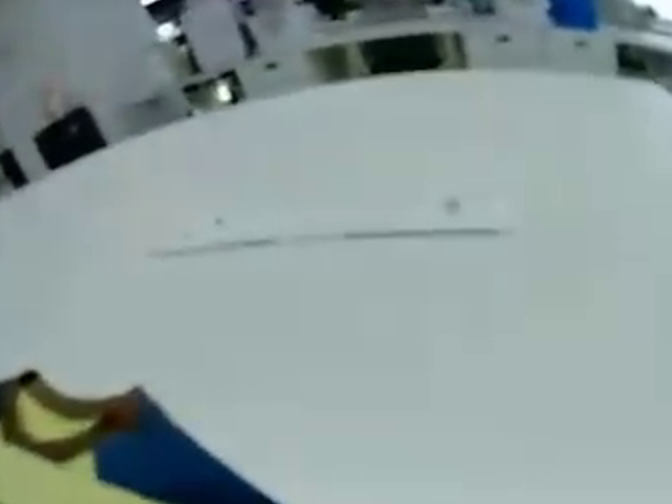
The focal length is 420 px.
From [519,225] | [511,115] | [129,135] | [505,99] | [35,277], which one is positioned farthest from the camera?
[129,135]

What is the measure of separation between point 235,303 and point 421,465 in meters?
0.17

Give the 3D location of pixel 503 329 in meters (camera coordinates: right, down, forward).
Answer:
(0.090, 0.036, 0.208)

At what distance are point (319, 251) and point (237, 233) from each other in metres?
0.09

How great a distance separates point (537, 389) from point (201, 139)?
2.312 ft

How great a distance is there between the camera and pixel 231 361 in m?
0.23

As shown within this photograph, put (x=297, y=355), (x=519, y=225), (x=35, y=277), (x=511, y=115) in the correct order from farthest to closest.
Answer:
(x=511, y=115), (x=35, y=277), (x=519, y=225), (x=297, y=355)

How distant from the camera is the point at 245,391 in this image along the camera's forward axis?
0.20 meters

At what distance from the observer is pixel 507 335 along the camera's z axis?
204 mm

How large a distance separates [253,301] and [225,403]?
0.08 metres

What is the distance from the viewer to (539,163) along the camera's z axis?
368 millimetres

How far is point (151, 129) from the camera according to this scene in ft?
8.47

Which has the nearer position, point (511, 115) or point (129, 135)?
point (511, 115)

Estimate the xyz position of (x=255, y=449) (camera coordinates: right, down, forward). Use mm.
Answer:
(-36, 90, 174)

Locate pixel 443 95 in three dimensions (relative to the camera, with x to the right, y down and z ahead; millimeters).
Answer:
(177, -256, 630)

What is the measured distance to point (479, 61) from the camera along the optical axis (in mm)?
1862

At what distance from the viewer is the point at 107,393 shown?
22.4cm

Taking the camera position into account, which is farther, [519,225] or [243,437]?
[519,225]

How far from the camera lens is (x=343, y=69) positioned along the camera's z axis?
8.374ft

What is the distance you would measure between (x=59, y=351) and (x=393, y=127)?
45.0cm

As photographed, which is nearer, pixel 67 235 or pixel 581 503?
pixel 581 503

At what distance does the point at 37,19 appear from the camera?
1.89 meters

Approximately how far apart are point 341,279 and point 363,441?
0.12 m
